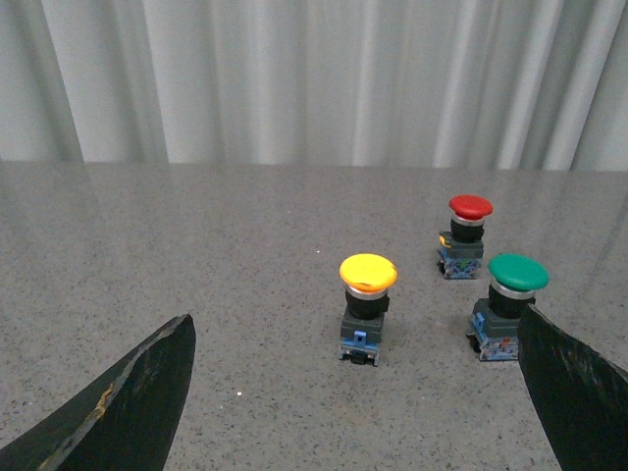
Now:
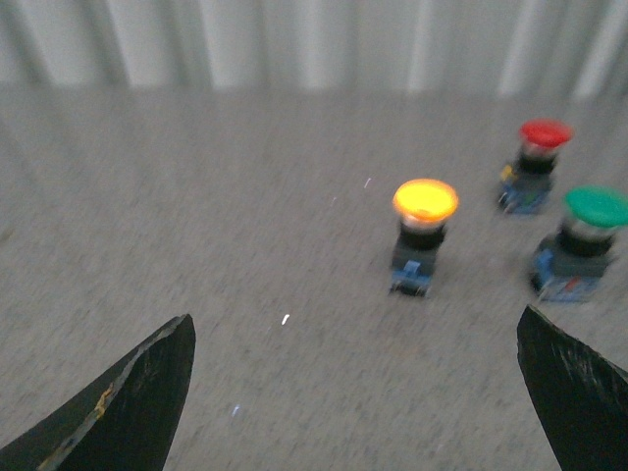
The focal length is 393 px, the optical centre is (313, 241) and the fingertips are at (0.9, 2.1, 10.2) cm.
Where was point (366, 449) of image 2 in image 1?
out of view
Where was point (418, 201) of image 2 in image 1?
[360, 274]
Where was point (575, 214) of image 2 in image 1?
[497, 281]
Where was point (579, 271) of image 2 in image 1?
[508, 332]
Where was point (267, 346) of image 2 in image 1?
[219, 427]
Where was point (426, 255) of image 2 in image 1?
[371, 325]
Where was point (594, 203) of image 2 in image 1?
[512, 270]
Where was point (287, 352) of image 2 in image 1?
[239, 432]
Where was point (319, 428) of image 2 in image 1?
out of view
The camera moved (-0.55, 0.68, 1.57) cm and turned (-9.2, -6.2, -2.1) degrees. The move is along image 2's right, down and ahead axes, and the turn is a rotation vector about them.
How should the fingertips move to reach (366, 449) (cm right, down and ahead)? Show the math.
Same point in image 1: out of view, so can't triangulate
Depth by eye ~ 19.8 cm
Right of the camera = (x - centre x) * depth / focal length = (366 - 313) * 19.8 / 393 = 2.7 cm
Down from the camera = (y - centre y) * depth / focal length = (449 - 241) * 19.8 / 393 = 10.5 cm
Offset = (right, down, depth) - fingertips = (2.7, 10.5, 19.8) - (0.9, 2.1, 10.2) = (1.8, 8.4, 9.6) cm
Between the fingers? no
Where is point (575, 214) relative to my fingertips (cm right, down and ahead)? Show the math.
Same point in image 1: (497, 281)
Lens distortion: small
Corrected for the turn = (497, 281) rotated by (9.2, 6.2, 2.1) degrees = (550, 226)
Shift in x = 550 - 575 = -25 px
Pixels from centre = 550 - 313 = 237 px
Depth = (focal length * move right - pixels from centre * move ahead) / shift = (393 * (-0.55) - 237 * 1.57) / (-25) = (-216.15 - 372.09) / (-25) = -588.24 / (-25) = 23.5 cm
Right of the camera ~ 15.9 cm
Down from the camera ~ -1.6 cm
Offset = (right, down, depth) - fingertips = (15.9, -1.6, 23.5) - (0.9, 2.1, 10.2) = (15.0, -3.7, 13.3) cm
Between the fingers? no
